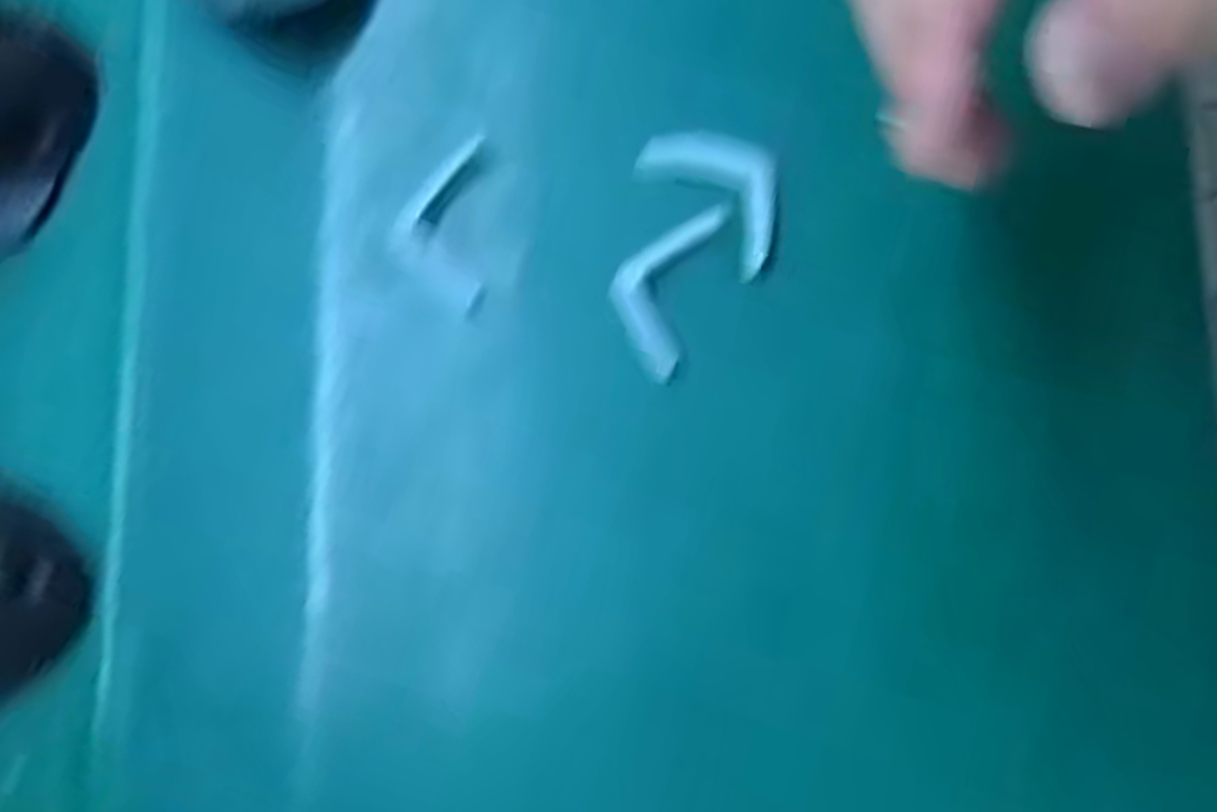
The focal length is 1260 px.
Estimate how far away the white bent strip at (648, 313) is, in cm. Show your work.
Endpoints: (718, 205), (656, 383)
Physical size ≈ 5.2 cm
Apparent size = √((718 - 656)² + (383 - 205)²) = 188 px
Distance = focal length · physical size / apparent size = 1260 · 5.2 / 188 = 34.9 cm
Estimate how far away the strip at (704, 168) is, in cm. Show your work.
Endpoints: (650, 139), (769, 261)
Physical size ≈ 4.8 cm
Apparent size = √((769 - 650)² + (261 - 139)²) = 170 px
Distance = focal length · physical size / apparent size = 1260 · 4.8 / 170 = 35.6 cm
